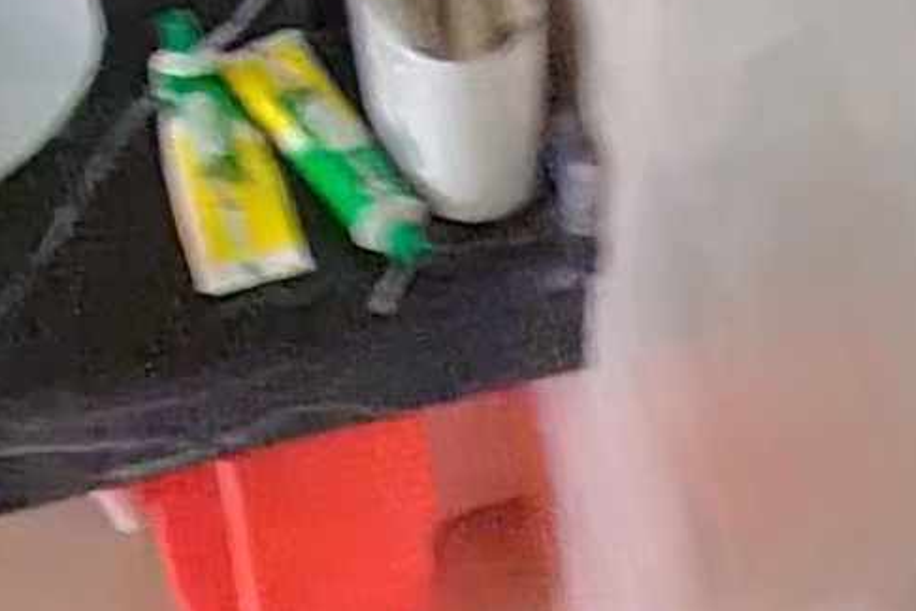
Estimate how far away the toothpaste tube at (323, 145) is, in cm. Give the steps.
Edge pixels: (251, 41), (411, 264)
Real size ≈ 16.0 cm
Size in pixels = sqrt((411 - 251)^2 + (264 - 41)^2) = 274 px
Focal length ≈ 1160 px
Distance from the camera = focal length * real size / size in pixels = 1160 * 16.0 / 274 = 67.7 cm
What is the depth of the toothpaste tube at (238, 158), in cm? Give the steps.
Edge pixels: (178, 9), (258, 288)
Real size ≈ 17.1 cm
Size in pixels = sqrt((258 - 178)^2 + (288 - 9)^2) = 290 px
Distance from the camera = focal length * real size / size in pixels = 1160 * 17.1 / 290 = 68.4 cm
